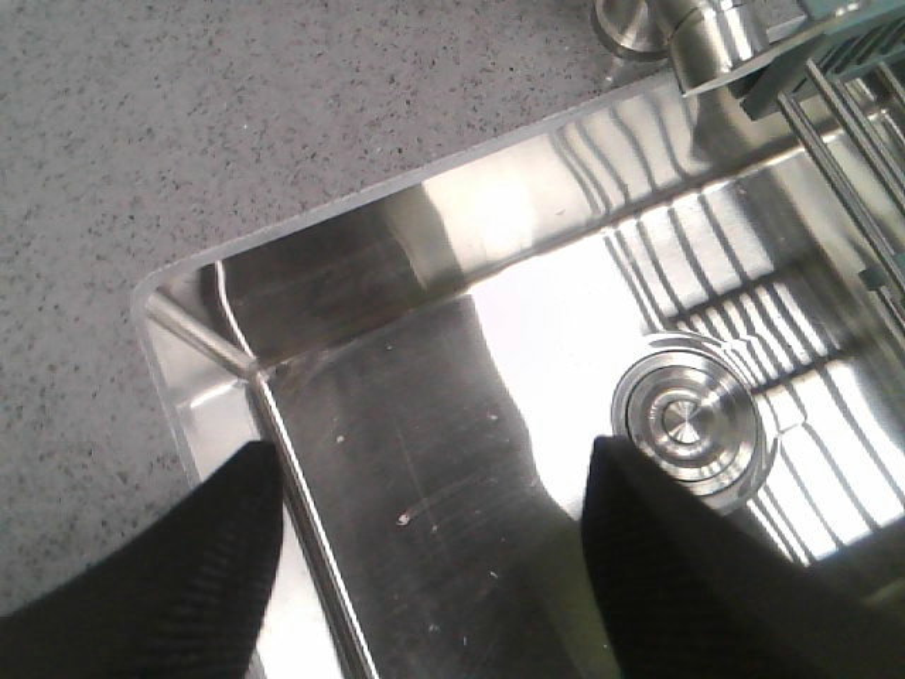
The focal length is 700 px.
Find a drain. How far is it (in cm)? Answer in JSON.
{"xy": [683, 406], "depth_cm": 53.2}
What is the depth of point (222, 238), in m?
0.33
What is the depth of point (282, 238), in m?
0.35
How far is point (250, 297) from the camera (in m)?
0.39
